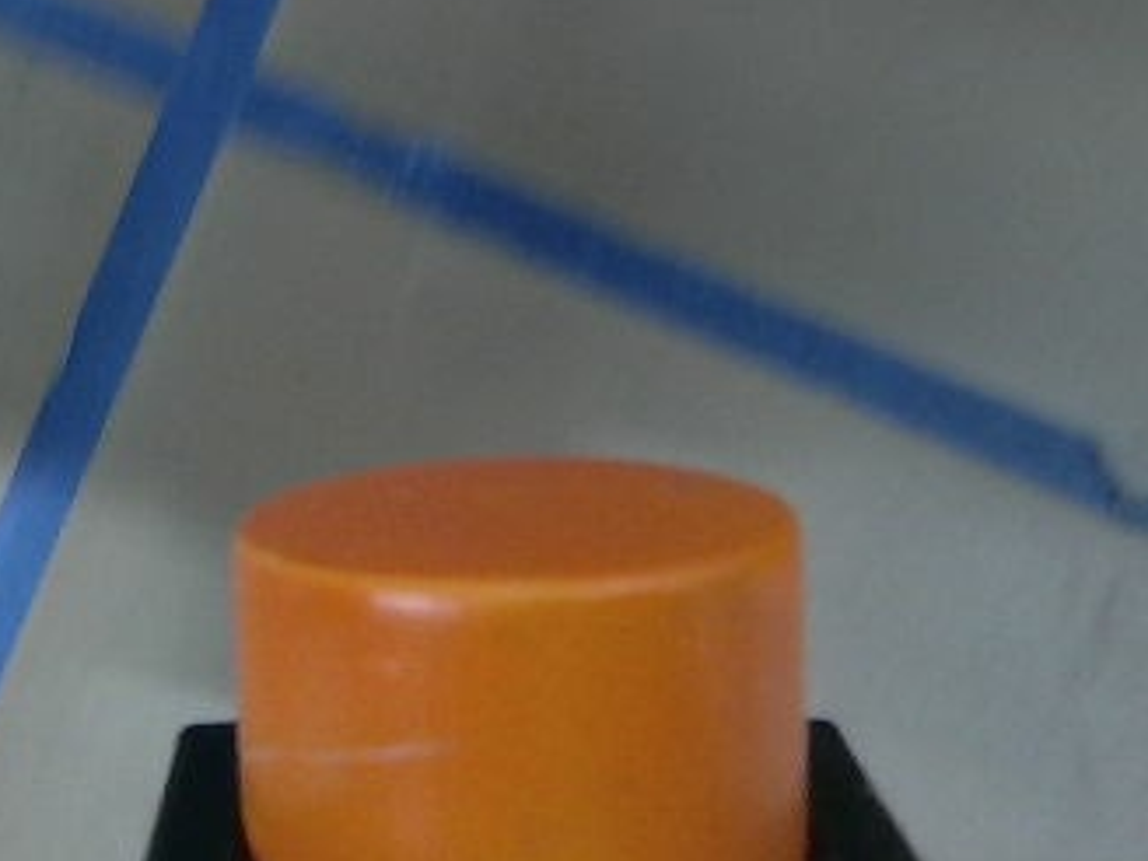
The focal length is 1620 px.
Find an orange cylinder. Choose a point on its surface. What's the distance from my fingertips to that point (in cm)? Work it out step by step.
Where the fingertips would meet: pixel (503, 812), depth ≈ 16.0 cm
Orange cylinder: pixel (519, 687), depth ≈ 11.3 cm
Forward = object depth − fingertip depth = 11.3 − 16.0 = -4.7 cm
Right of the fingertips ≈ -0.3 cm
Down from the fingertips ≈ -2.6 cm
Total distance = √(forward² + right² + down²) = √((-4.7)² + (-0.3)² + (-2.6)²) = 5.4 cm
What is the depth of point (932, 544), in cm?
25.2
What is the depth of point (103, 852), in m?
0.252
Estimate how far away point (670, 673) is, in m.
0.115
